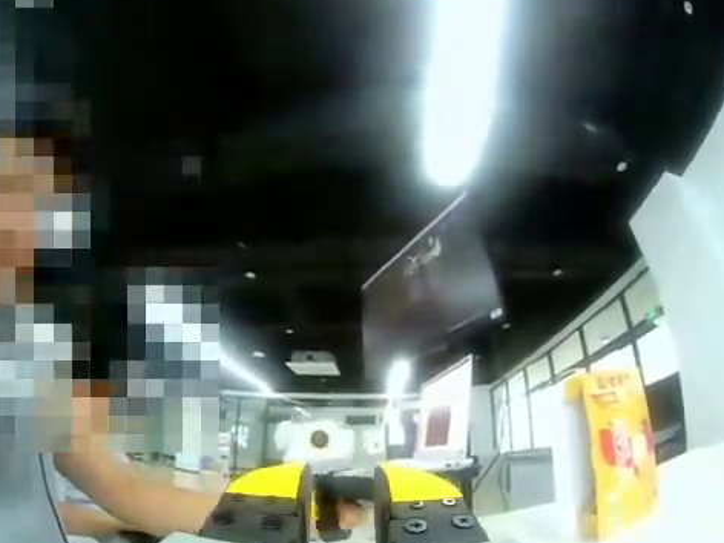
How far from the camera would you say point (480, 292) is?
Its depth is about 0.70 meters.

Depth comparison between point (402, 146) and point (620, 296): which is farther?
Point (620, 296).

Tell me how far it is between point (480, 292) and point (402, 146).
About 1.59 meters, straight-line.

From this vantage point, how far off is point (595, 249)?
Maybe 2.68 meters.

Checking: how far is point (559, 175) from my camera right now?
I'd estimate 2.14 meters.

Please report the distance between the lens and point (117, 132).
The depth is 1.63 meters.

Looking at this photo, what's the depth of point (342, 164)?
Somewhere near 2.14 meters.

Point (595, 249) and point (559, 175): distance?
Straight line: 1.12 meters.

